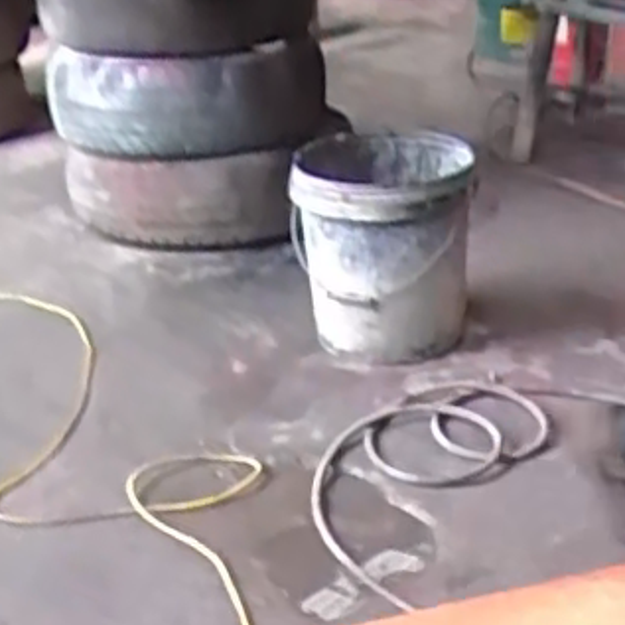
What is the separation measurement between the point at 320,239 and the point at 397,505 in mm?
467

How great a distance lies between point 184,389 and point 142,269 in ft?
1.307

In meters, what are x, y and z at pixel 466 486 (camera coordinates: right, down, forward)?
(0.203, 0.230, 1.449)

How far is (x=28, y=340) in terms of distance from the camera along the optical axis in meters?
1.862

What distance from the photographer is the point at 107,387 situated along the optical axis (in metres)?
1.701

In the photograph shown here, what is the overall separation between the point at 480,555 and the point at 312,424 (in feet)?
1.110

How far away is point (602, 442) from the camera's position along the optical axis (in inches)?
45.16

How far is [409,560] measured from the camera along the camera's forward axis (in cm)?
130.1

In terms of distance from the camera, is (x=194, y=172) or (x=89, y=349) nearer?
(x=89, y=349)

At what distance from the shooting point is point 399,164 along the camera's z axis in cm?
184.0

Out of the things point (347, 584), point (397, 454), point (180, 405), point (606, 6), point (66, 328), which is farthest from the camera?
point (606, 6)

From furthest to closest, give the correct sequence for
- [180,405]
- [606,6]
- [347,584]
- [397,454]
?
1. [606,6]
2. [180,405]
3. [397,454]
4. [347,584]

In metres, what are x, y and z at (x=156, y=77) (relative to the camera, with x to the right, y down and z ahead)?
(-0.275, -0.415, 2.039)

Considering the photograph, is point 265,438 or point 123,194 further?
point 123,194

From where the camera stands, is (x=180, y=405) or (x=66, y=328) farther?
(x=66, y=328)

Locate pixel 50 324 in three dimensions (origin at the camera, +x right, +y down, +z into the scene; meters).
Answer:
(-0.437, 0.021, 1.895)

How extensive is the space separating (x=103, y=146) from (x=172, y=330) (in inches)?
17.62

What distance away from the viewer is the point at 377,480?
1482 mm

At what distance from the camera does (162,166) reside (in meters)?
2.058

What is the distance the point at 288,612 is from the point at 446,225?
0.613 m

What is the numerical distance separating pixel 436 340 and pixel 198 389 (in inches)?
15.22

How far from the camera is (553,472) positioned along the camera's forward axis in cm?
143.2

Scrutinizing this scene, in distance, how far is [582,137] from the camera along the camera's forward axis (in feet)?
8.447
